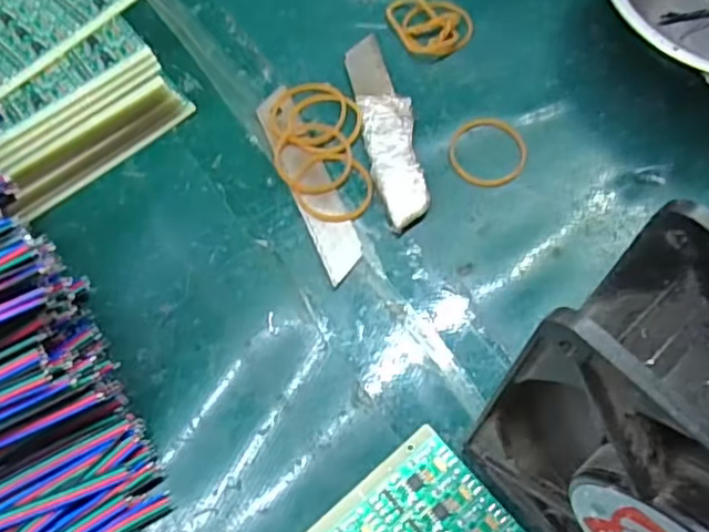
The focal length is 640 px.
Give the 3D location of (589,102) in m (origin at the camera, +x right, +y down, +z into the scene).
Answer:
(0.104, -0.072, 0.284)

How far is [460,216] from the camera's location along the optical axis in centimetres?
26.2

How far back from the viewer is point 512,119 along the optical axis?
28.2cm

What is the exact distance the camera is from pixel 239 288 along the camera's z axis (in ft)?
0.825

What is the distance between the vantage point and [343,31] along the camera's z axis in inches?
12.07

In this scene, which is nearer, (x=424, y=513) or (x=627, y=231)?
(x=424, y=513)

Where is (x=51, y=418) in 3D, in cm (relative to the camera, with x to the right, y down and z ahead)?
(-9.8, 4.9, 20.8)

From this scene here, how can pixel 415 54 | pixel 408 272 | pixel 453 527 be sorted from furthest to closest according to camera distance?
pixel 415 54 → pixel 408 272 → pixel 453 527

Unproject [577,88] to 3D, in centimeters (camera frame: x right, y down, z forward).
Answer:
(10.0, -8.0, 28.8)

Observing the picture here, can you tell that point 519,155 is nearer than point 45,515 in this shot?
No

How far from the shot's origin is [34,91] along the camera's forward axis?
261mm

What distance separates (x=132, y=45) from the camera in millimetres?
270

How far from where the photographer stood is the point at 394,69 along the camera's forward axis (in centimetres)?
29.4

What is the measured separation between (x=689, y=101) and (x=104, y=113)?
0.250 metres

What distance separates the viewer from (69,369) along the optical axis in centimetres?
20.3

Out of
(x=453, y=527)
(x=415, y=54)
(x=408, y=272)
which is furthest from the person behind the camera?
(x=415, y=54)

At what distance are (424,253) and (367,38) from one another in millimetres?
114

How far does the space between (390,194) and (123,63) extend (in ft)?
0.405

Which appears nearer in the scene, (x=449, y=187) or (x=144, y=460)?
(x=144, y=460)

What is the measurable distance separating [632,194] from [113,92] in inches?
8.57

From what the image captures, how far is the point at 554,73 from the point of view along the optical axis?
0.291 m

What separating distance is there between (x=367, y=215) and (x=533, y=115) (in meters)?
0.088

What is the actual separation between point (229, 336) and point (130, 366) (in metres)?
0.039
